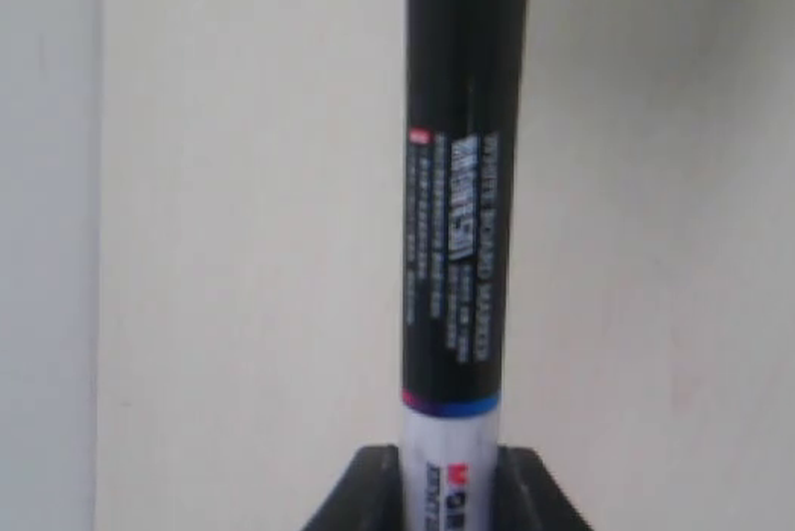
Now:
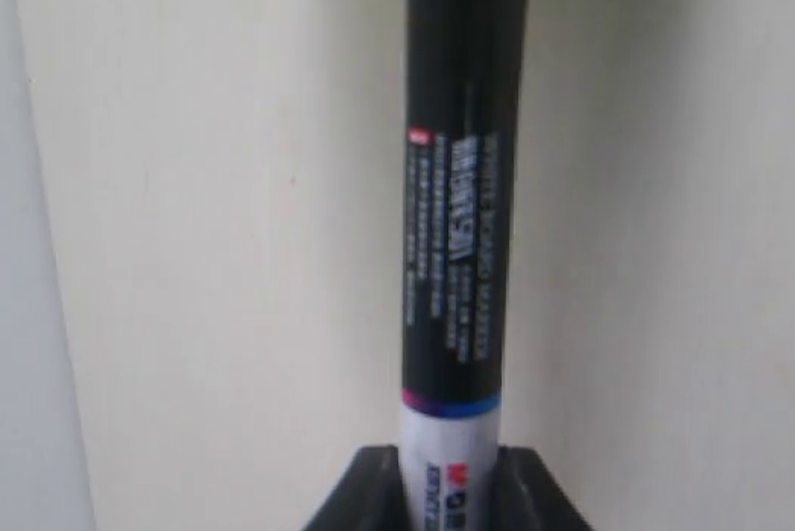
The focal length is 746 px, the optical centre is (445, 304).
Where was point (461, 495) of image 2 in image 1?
moved
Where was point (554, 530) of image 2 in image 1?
on the gripper
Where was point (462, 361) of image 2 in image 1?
moved
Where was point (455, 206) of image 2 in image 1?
moved
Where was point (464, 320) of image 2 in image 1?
moved
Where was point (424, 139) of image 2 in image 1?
moved
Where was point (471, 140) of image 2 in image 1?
moved
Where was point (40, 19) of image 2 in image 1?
out of view
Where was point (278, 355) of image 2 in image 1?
out of view
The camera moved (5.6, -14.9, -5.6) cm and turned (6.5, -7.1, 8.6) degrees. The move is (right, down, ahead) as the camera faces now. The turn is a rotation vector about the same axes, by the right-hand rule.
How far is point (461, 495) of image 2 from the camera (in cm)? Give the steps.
Same point in image 1: it moved, so can't triangulate
Estimated depth ≈ 10.5 cm
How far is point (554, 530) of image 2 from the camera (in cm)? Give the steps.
Same point in image 1: it moves with the camera, so can't triangulate
Estimated depth ≈ 9.0 cm
